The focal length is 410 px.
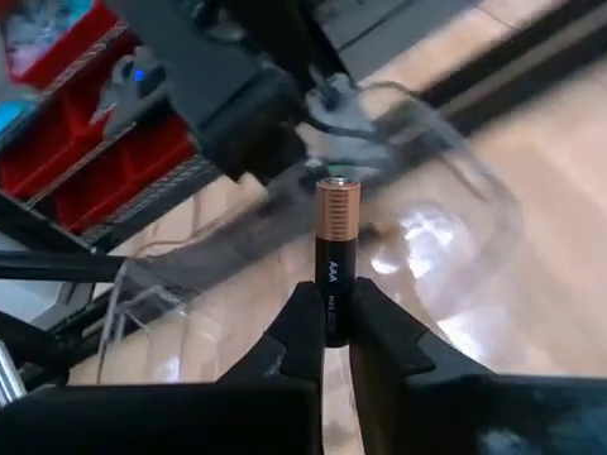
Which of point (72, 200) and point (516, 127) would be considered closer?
point (516, 127)

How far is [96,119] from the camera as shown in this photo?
6.575ft

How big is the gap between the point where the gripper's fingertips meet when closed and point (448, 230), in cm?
21.7

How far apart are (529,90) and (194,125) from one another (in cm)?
26.8

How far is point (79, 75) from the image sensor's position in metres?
1.847

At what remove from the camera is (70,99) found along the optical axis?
1978 mm

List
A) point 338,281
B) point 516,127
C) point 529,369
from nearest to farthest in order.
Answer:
1. point 338,281
2. point 529,369
3. point 516,127

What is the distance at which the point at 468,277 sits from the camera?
27.2cm

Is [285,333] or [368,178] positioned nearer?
[285,333]

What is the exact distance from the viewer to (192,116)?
11.44 inches

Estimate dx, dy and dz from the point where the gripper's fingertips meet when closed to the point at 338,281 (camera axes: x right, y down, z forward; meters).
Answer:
(0.001, -0.006, -0.011)

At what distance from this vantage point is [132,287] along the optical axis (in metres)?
0.439

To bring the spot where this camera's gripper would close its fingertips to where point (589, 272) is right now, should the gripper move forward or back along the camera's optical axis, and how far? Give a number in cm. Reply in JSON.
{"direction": "forward", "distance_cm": 12.5}

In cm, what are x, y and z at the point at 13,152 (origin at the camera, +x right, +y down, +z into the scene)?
(-154.1, -40.0, 212.9)

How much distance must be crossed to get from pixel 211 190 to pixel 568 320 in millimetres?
424

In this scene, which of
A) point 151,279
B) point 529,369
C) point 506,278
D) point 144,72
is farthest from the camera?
point 144,72

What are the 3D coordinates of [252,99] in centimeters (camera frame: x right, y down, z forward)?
(-3.7, -9.2, 29.4)

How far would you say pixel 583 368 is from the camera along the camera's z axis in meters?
0.210

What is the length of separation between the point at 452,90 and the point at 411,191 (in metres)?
0.110

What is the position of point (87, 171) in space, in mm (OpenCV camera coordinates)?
(-1264, -330, 2372)

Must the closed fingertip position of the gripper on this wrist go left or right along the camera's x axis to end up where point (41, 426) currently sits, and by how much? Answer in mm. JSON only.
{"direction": "left", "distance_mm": 31}

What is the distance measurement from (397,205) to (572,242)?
0.129 meters

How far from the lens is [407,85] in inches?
17.03

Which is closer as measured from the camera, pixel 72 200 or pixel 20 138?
pixel 20 138

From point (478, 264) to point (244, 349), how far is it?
0.645 feet

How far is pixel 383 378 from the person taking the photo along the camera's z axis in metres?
0.065

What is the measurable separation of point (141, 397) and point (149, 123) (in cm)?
82.6
